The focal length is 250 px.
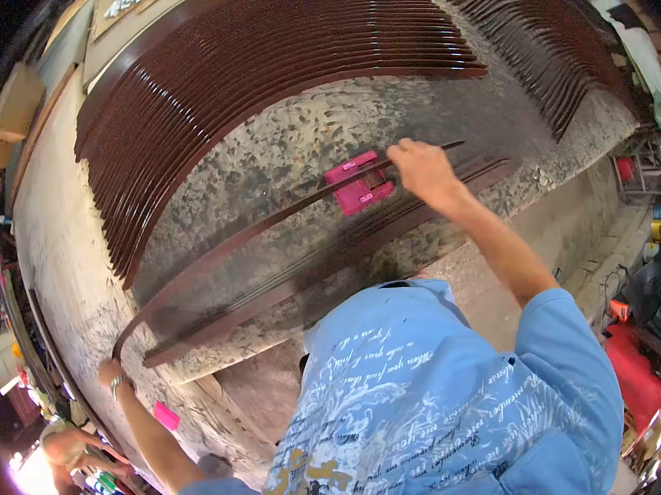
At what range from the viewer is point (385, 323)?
32.0cm

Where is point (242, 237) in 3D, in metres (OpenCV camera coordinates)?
(-0.195, -0.023, 0.538)

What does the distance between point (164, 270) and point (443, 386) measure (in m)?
0.65

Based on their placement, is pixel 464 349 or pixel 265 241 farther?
pixel 265 241

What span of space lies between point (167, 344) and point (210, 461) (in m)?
0.52

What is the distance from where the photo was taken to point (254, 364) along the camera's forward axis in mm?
1347

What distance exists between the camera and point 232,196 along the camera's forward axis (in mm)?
530

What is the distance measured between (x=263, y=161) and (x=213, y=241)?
0.21 meters

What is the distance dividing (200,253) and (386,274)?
1.410ft

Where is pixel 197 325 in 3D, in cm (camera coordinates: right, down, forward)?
(-34.0, 19.3, 55.6)

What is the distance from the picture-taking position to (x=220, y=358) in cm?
56.0

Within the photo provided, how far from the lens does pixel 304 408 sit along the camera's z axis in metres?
0.25

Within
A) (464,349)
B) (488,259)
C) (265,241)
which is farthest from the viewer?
(265,241)

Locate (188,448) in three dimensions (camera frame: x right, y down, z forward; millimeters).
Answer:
(-544, 734, 600)

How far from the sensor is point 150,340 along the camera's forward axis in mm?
570

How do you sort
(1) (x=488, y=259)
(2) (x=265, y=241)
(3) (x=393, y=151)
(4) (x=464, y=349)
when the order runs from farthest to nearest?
(2) (x=265, y=241) > (3) (x=393, y=151) > (1) (x=488, y=259) > (4) (x=464, y=349)

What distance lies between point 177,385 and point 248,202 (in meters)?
0.59

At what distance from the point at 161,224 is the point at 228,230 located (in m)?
0.20

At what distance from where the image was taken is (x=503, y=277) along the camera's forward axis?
30.7 centimetres

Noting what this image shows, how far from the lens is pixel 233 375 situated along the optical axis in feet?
4.63

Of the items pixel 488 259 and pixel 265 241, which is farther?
pixel 265 241

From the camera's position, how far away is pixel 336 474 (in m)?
0.15
